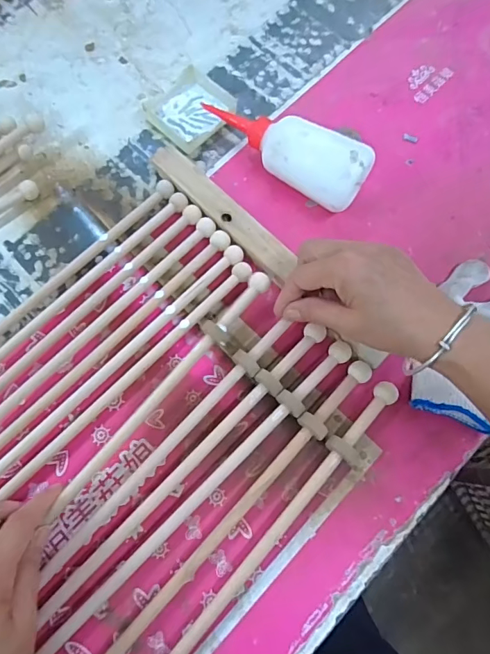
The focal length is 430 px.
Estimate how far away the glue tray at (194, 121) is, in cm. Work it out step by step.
Endpoints: (215, 83), (164, 136)
Real span ≈ 8.0 cm
Span in pixels = √((215 - 164)² + (136 - 83)²) = 74 px
Distance from the camera = focal length · real span / span in pixels = 430 · 8.0 / 74 = 46.5 cm
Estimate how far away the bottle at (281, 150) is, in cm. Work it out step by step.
Endpoints: (201, 103), (355, 196)
Real span ≈ 17.6 cm
Span in pixels = √((355 - 201)² + (196 - 103)²) = 180 px
Distance from the camera = focal length · real span / span in pixels = 430 · 17.6 / 180 = 42.0 cm
